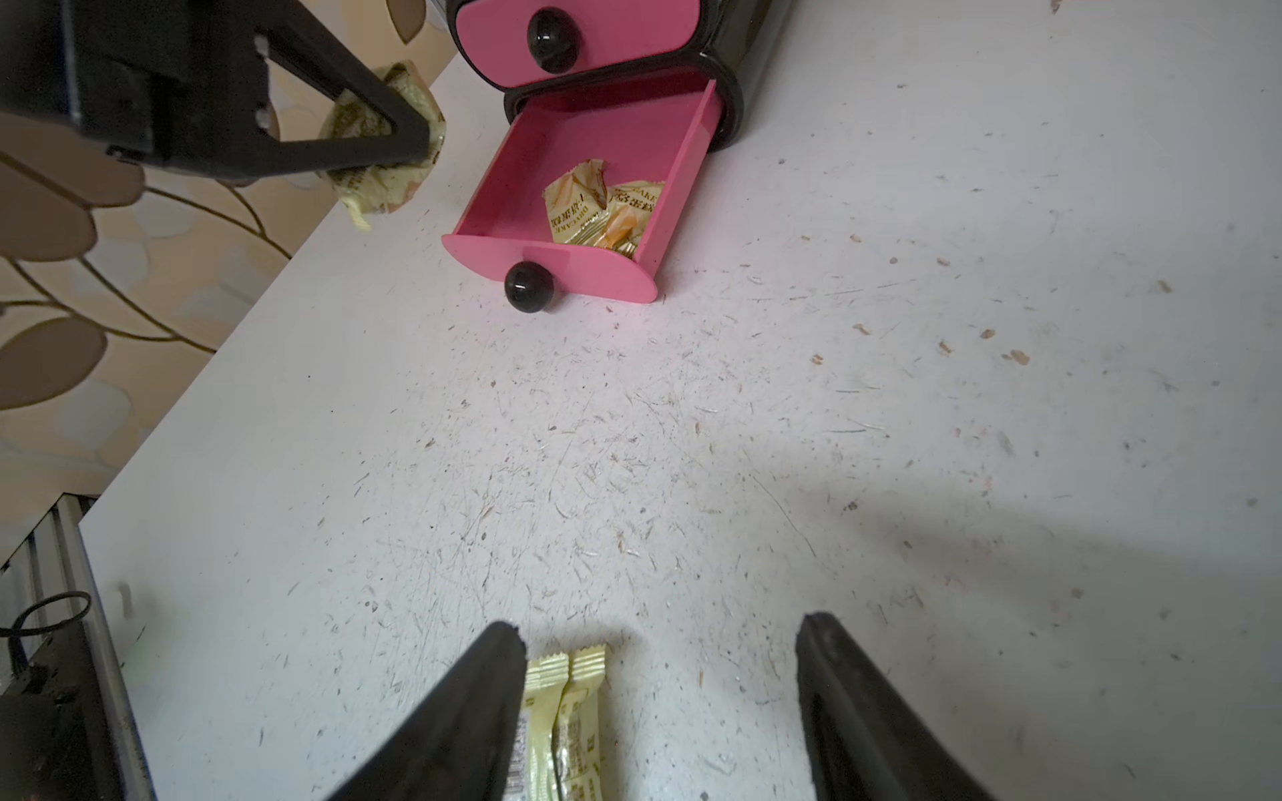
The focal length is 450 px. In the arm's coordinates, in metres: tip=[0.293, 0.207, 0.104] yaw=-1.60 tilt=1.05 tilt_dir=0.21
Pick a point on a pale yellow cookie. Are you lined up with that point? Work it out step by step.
Pale yellow cookie: at (390, 191)
Going straight down, the gripper lands at: (749, 664)
Error right in the image ≈ -0.127 m
Error up in the image ≈ 0.179 m
Image right, in the arm's axes = (cos(yaw), sin(yaw)) = (cos(-1.60), sin(-1.60)) = (-0.029, -1.000)
Image up, in the arm's axes = (-sin(yaw), cos(yaw)) = (1.000, -0.029)
Move = error right × image right + error up × image up = -0.127 × (-0.029, -1.000) + 0.179 × (1.000, -0.029) = (0.183, 0.122) m
New position = tip + move = (0.293, 0.207) + (0.183, 0.122) = (0.476, 0.329) m
Length of the move = √(0.183² + 0.122²) = 0.220 m
Lined up (within 0.02 m)? 0.220 ≥ 0.02, so no
